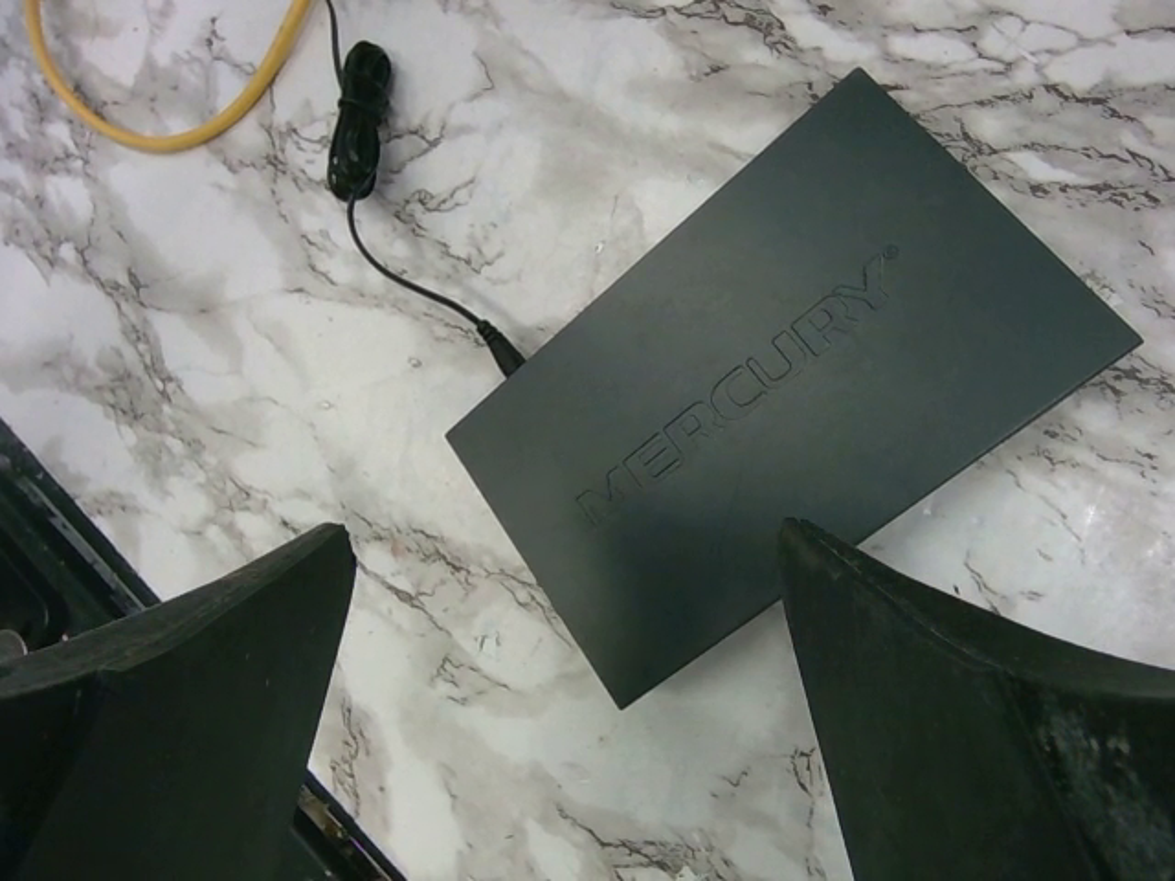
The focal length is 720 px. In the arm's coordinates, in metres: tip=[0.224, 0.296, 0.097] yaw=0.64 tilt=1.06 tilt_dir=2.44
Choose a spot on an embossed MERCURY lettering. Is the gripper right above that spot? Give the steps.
Embossed MERCURY lettering: pixel (744, 386)
Spot straight below the gripper: (646, 541)
Gap right in the image: about 0.030 m
Gap up in the image: about 0.042 m
Image right, in the arm's axes = (cos(yaw), sin(yaw)) = (cos(0.64), sin(0.64)) = (0.802, 0.597)
Image up, in the arm's axes = (-sin(yaw), cos(yaw)) = (-0.597, 0.802)
Move = gap right * image right + gap up * image up = 0.030 * (0.802, 0.597) + 0.042 * (-0.597, 0.802) = (-0.001, 0.052) m
Goal = tip + move = (0.224, 0.296) + (-0.001, 0.052) = (0.223, 0.348) m
Distance to move = sqrt((-0.001)^2 + 0.052^2) = 0.052 m
Lined up (within 0.02 m)? 0.052 >= 0.02, so no
